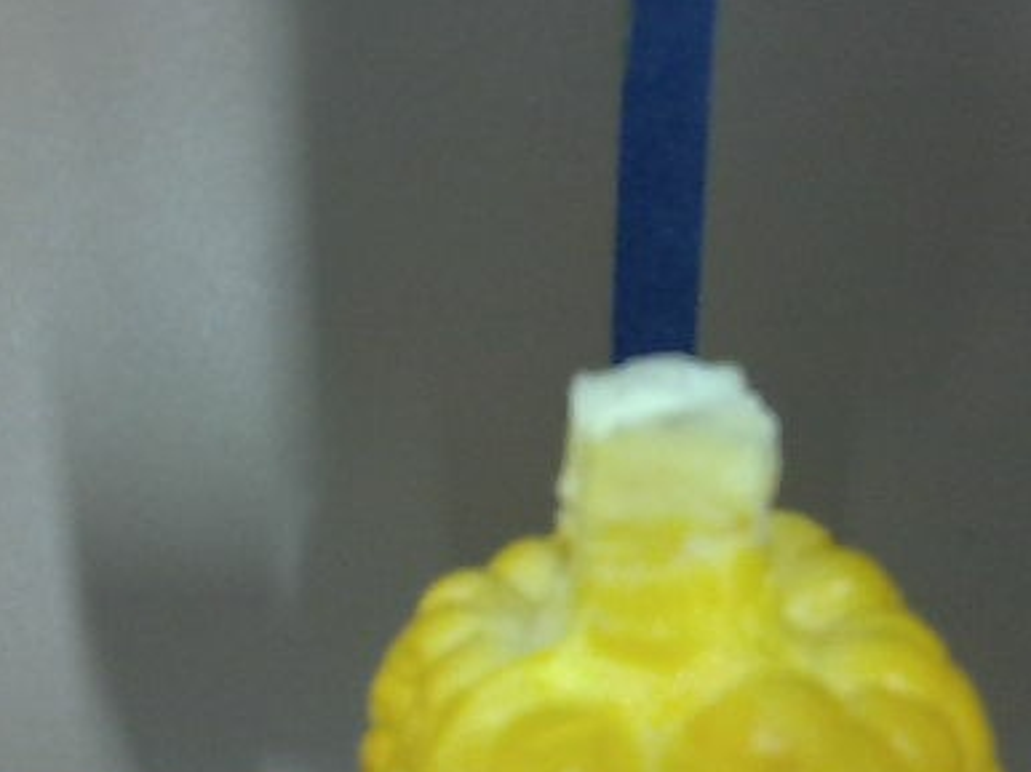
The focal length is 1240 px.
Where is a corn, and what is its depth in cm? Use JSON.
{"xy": [679, 767], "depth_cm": 10.0}
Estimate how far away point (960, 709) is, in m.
0.11
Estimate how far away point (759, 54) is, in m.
0.14
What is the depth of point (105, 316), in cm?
14.4
